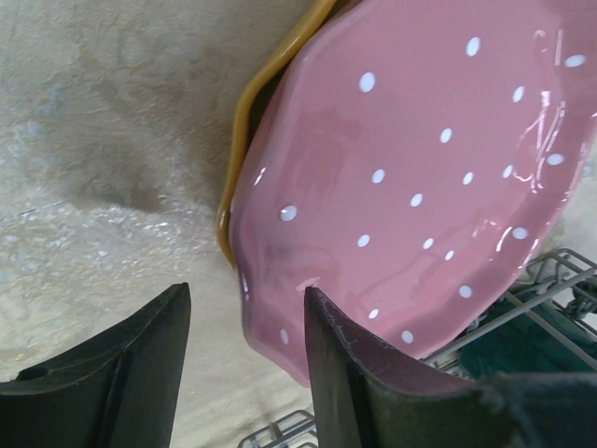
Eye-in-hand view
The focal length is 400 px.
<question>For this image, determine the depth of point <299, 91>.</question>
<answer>About 13.8 centimeters.</answer>
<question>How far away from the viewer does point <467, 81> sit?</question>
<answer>About 17.0 centimeters.</answer>
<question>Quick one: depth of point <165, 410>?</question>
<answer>About 10.7 centimeters.</answer>
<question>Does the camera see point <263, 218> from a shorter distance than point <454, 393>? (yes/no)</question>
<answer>No.</answer>
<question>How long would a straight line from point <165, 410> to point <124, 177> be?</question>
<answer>About 8.5 centimeters.</answer>
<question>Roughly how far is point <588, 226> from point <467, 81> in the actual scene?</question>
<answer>About 24.3 centimeters.</answer>
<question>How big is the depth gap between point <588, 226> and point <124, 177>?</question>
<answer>About 19.2 centimeters.</answer>
